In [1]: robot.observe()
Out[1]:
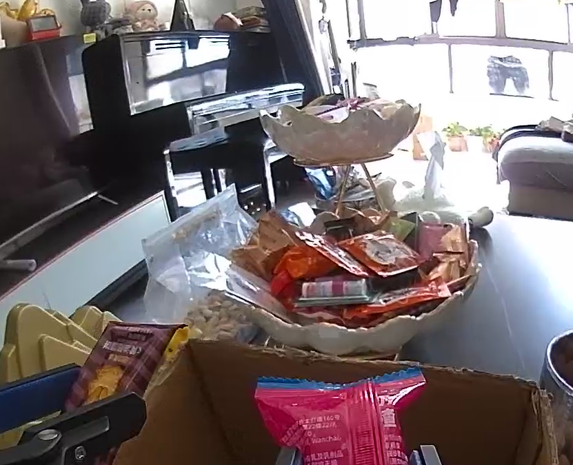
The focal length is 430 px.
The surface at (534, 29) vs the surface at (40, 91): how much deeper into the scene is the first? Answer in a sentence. Subtracting the depth of the surface at (40, 91) from that of the surface at (534, 29) gives 1.59 meters.
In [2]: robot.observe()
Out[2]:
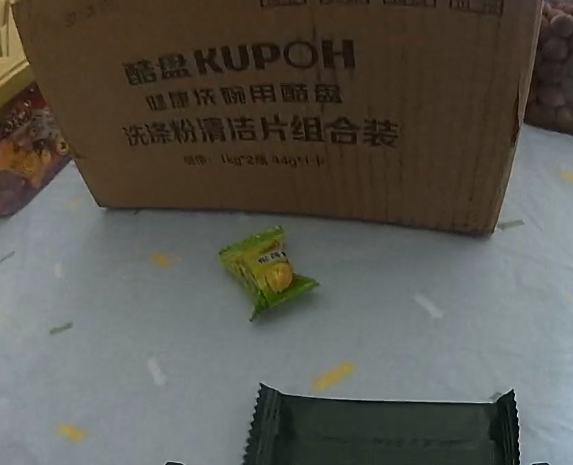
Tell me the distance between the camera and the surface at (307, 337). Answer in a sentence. The distance from the camera to the surface at (307, 337) is 0.16 meters.
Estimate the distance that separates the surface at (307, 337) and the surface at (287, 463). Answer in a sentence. Between the surface at (307, 337) and the surface at (287, 463), the distance is 0.05 meters.
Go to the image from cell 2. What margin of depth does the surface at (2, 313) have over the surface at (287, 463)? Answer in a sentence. The distance from the camera to the surface at (2, 313) exceeds that to the surface at (287, 463) by 0.10 meters.
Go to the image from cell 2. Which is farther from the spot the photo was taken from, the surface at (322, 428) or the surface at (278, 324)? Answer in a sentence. Of the surface at (322, 428) and the surface at (278, 324), the one farther from the camera is the surface at (278, 324).
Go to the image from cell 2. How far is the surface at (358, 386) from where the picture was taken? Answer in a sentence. The camera is separated from the surface at (358, 386) by 0.14 meters.
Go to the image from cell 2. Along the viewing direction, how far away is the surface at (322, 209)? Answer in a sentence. The photo places the surface at (322, 209) at a depth of 0.21 meters.
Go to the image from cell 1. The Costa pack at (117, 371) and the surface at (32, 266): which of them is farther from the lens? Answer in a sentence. Comparing how far the Costa pack at (117, 371) and the surface at (32, 266) are from the camera, the farther is the surface at (32, 266).
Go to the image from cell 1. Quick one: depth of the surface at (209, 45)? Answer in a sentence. The camera sees the surface at (209, 45) at a depth of 2.15 meters.
